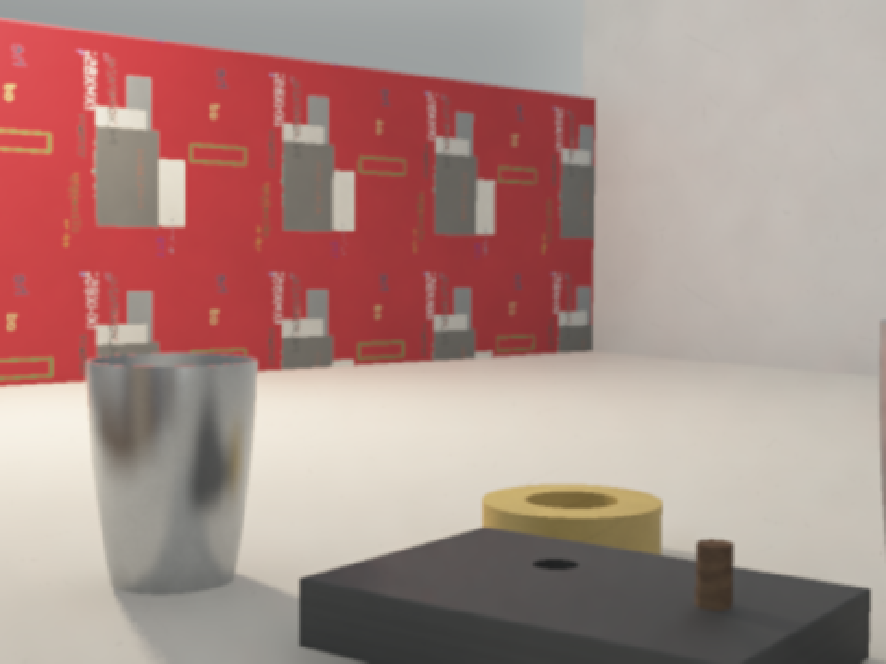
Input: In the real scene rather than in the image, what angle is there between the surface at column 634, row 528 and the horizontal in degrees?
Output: about 90 degrees
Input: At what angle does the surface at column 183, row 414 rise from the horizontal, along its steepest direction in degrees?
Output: about 87 degrees
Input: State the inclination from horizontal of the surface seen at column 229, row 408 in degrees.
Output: about 87 degrees
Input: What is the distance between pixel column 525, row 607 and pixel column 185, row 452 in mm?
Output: about 126 mm
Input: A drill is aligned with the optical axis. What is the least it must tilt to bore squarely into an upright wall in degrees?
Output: about 4 degrees
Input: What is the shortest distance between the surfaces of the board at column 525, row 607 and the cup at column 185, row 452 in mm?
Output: about 58 mm
